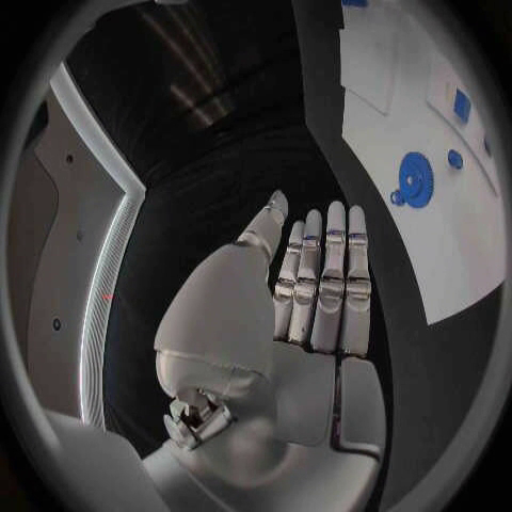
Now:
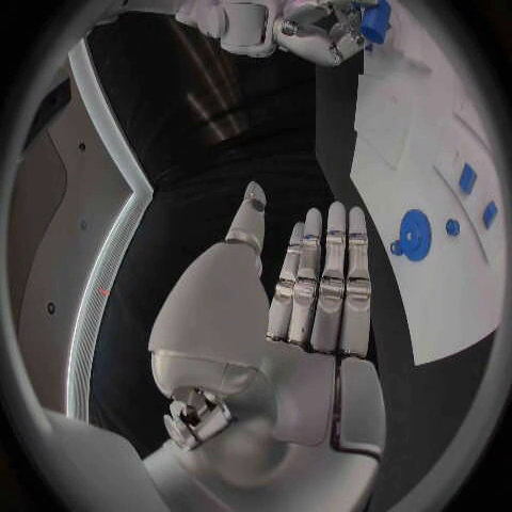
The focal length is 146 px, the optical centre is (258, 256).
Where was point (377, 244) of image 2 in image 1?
[376, 202]
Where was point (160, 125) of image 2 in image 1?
[145, 121]
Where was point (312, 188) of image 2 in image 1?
[305, 160]
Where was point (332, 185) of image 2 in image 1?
[324, 151]
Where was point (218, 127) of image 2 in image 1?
[203, 112]
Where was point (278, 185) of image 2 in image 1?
[270, 161]
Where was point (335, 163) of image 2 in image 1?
[326, 127]
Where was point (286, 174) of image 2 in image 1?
[277, 149]
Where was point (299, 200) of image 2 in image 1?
[292, 174]
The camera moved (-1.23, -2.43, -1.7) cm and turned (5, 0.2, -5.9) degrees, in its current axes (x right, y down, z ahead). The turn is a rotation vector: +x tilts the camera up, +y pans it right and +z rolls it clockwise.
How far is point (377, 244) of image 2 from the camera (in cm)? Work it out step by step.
In image 1: (376, 202)
Lens distortion: too large to triangulate
Depth ≈ 25.4 cm
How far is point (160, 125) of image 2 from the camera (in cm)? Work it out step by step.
In image 1: (145, 121)
Lens distortion: too large to triangulate
Depth ≈ 95.7 cm
